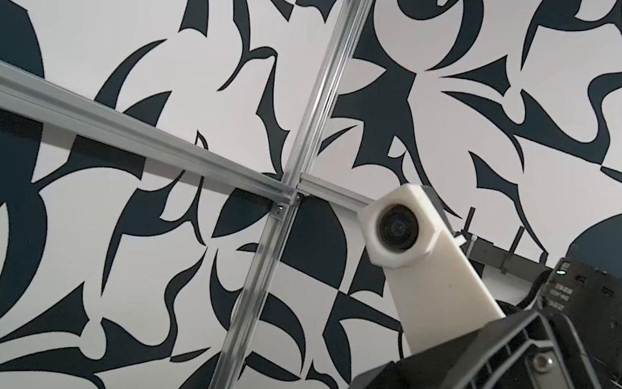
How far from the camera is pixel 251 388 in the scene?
805 mm

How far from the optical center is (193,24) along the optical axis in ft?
1.740

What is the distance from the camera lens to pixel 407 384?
180 mm

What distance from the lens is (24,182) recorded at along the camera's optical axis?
41.8cm

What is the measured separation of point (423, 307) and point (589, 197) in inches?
23.28

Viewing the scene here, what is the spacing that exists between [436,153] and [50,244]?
56.8cm

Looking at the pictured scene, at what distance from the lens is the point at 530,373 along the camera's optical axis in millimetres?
143

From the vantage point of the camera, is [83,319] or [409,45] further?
[409,45]

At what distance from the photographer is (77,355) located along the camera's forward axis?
52.0cm

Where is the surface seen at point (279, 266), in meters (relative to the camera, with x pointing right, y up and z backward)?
(-0.054, -0.131, -0.822)

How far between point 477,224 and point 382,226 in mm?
552

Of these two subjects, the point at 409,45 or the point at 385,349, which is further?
the point at 409,45

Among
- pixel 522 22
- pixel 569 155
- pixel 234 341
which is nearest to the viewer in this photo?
pixel 569 155

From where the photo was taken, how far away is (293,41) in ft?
2.361

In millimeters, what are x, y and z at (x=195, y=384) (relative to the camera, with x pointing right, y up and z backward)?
(-203, -320, -764)

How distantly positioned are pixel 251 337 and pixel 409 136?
1.496ft

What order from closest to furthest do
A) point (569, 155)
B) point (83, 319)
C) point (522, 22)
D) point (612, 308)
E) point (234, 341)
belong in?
point (612, 308) → point (83, 319) → point (569, 155) → point (522, 22) → point (234, 341)

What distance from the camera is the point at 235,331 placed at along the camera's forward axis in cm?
81.0

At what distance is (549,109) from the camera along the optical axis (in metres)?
0.688

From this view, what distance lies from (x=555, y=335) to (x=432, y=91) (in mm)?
650

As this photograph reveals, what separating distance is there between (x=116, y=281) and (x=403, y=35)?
0.602 metres

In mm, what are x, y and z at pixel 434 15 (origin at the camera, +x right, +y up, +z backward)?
(222, 290, -785)

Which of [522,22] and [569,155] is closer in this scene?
[569,155]
